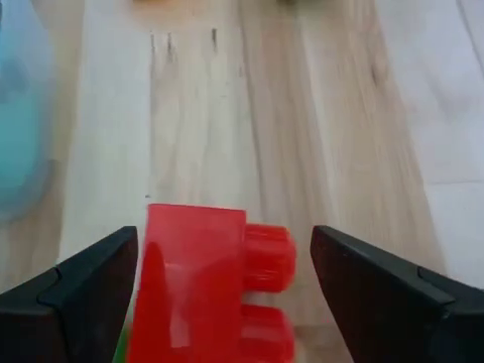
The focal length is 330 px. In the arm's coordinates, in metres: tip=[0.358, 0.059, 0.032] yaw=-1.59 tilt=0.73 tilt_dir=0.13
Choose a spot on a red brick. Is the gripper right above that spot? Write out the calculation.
Red brick: pixel (208, 287)
Going straight down, the gripper lands at: (231, 246)
Gap right in the picture ≈ -0.009 m
Gap up in the picture ≈ -0.014 m
Picture right, in the arm's axes = (cos(yaw), sin(yaw)) = (cos(-1.59), sin(-1.59)) = (-0.019, -1.000)
Picture up, in the arm's axes = (-sin(yaw), cos(yaw)) = (1.000, -0.019)
Move = gap right × picture right + gap up × picture up = -0.009 × (-0.019, -1.000) + (-0.014) × (1.000, -0.019) = (-0.014, 0.009) m
Target = tip + move = (0.358, 0.059) + (-0.014, 0.009) = (0.344, 0.068) m
Distance to move = √((-0.014)² + 0.009²) = 0.017 m
Lined up (within 0.02 m)? 0.017 < 0.02, so yes
